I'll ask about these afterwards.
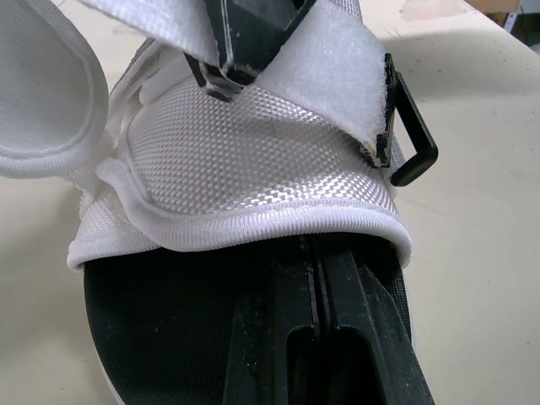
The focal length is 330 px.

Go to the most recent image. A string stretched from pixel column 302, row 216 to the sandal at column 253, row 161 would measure 1.8 cm.
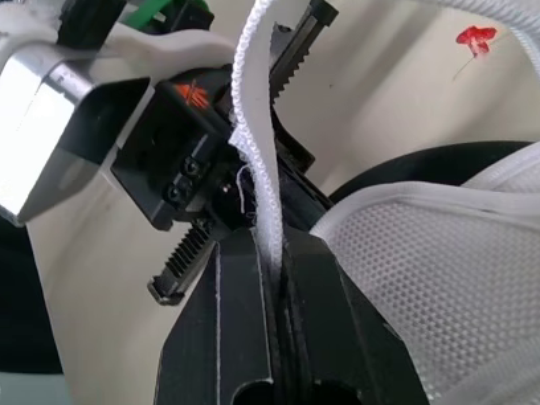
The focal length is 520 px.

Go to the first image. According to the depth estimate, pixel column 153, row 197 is 7.8 cm from the camera.
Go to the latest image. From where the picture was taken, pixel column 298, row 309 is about 6.9 cm away.
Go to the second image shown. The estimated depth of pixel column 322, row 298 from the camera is 7.0 cm.
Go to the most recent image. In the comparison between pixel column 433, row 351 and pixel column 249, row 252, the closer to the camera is pixel column 249, row 252.
